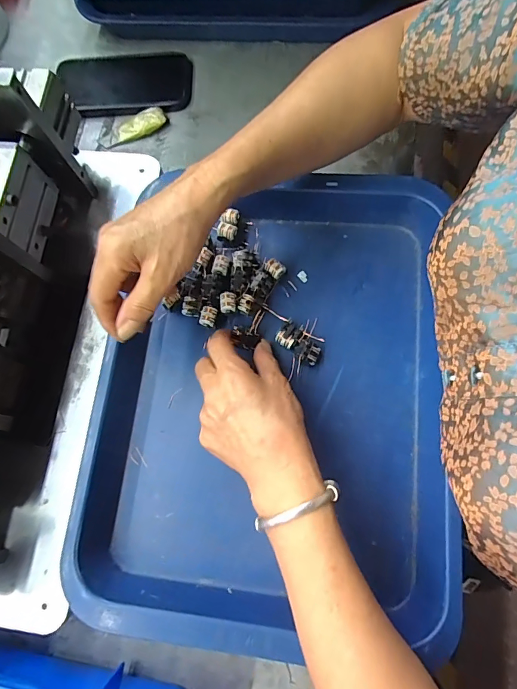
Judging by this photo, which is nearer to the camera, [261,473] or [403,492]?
[261,473]

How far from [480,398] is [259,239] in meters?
0.254

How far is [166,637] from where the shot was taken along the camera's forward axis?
282mm

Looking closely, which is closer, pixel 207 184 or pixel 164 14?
pixel 207 184

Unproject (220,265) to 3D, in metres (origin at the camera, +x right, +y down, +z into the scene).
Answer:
(-0.035, -0.073, 0.369)

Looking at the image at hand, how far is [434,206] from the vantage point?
1.178ft

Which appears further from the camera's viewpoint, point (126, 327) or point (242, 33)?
point (242, 33)

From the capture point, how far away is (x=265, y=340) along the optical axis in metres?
0.362

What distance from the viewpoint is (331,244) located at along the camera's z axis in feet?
1.293

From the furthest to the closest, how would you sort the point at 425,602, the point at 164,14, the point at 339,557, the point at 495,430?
the point at 164,14
the point at 425,602
the point at 339,557
the point at 495,430

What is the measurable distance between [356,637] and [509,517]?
10.7cm

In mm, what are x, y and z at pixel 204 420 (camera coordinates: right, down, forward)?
(-40, 56, 298)

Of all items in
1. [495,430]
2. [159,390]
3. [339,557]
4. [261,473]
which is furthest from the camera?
[159,390]

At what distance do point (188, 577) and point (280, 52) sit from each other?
59.0 cm

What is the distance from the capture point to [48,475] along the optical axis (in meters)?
0.352

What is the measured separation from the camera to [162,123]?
47.9 centimetres

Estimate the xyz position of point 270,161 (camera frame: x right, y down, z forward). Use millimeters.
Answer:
(9, -132, 290)

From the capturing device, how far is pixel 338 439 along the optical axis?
344 mm

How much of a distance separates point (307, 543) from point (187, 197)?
233 millimetres

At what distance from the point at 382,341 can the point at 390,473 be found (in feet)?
0.377

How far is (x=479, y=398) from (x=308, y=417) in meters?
0.152

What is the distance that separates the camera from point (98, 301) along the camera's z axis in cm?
28.5

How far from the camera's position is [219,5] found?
0.447m
